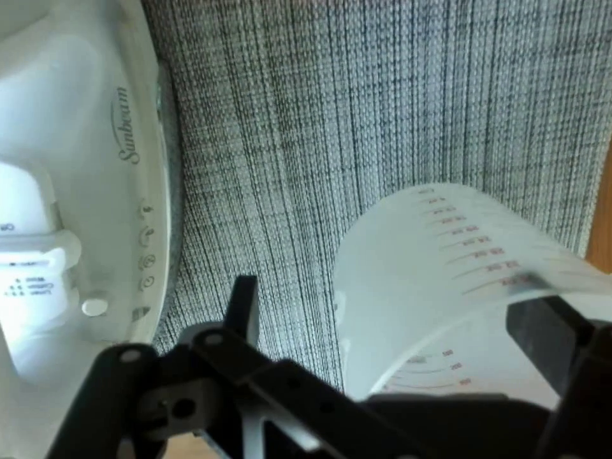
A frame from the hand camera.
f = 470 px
Prompt: From where the camera stands, is the spot at pixel (259, 378) or the iron seen at (90, 192) closer?
A. the spot at pixel (259, 378)
B. the iron seen at (90, 192)
Response: A

Prompt: Tell me the distance between the spot at pixel (495, 432) and the spot at pixel (359, 21).
A. 7.0 in
B. 4.0 in
C. 12.3 in
Response: A

Prompt: Is the spot at pixel (11, 380) in excess of 13 in from the lens?
A. Yes
B. No
Response: B

Prompt: For this image, determine the depth of the spot at pixel (495, 432).
A. 3.4 in
B. 6.8 in
Response: A

Prompt: If you stretched a string from the spot at pixel (230, 41) straight to the iron seen at (90, 192), how long would it be?
A. 3.5 in
B. 2.0 in
Response: A

Prompt: Which of the spot at pixel (359, 21) or the spot at pixel (591, 116) is the shorter distance from the camera?
A. the spot at pixel (591, 116)
B. the spot at pixel (359, 21)
Response: B

